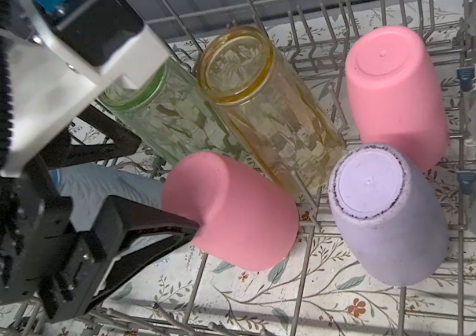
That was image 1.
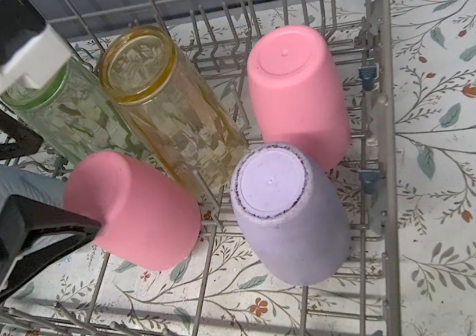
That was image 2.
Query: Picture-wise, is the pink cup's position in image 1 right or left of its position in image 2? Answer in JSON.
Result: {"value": "right"}
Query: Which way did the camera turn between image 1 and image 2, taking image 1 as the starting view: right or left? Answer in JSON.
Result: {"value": "right"}
